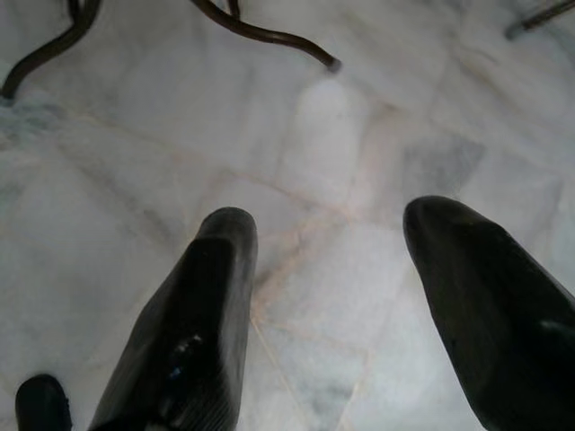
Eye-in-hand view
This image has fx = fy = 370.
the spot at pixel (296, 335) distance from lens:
65.9 cm.
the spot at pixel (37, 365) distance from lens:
59.6 cm.
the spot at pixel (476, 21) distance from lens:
84.0 cm.
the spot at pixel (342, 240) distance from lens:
69.9 cm.
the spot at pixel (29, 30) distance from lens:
78.2 cm.
